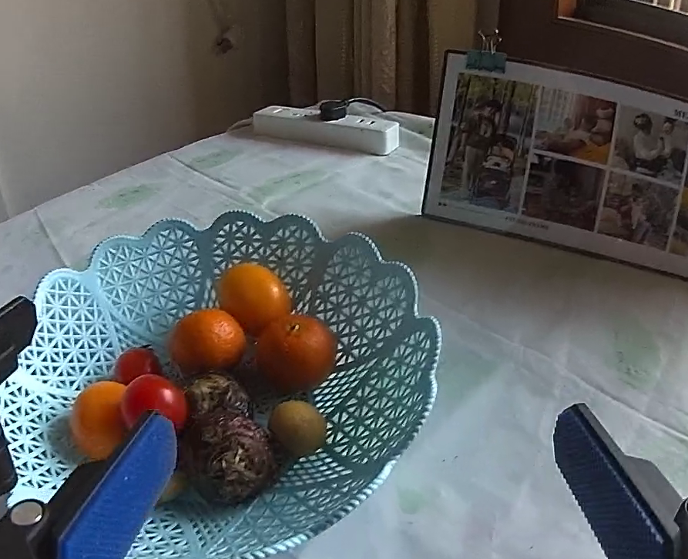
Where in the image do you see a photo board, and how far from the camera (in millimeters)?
(601, 177), 329 millimeters

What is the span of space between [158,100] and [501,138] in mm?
658

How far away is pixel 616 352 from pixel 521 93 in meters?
0.212

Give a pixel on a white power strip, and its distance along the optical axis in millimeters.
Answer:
[327,128], 531 millimeters

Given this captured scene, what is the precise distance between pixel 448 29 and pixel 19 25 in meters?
0.706

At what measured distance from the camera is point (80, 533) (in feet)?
0.211

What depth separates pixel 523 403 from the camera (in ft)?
0.757

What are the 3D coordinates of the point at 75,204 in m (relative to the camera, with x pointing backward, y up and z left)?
(-0.435, 0.078, 0.281)

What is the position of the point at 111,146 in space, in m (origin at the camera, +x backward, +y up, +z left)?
(-0.742, 0.232, 0.412)

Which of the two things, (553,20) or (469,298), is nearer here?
(469,298)

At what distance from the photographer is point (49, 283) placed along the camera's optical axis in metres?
0.230

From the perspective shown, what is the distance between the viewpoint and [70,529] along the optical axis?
63 millimetres

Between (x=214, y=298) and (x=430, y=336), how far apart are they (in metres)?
0.144

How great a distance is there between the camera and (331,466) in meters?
0.190

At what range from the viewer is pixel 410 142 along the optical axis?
54.7cm

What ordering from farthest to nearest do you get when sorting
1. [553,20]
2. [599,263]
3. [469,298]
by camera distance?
[553,20] > [599,263] > [469,298]

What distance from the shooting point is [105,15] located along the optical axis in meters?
0.625

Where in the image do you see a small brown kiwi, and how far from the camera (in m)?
(298, 425), 0.193 m

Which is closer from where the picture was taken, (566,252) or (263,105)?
(566,252)

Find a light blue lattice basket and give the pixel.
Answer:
(370,308)

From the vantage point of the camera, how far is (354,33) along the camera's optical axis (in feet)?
2.559

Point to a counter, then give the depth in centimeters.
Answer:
(601, 385), 23.7 centimeters
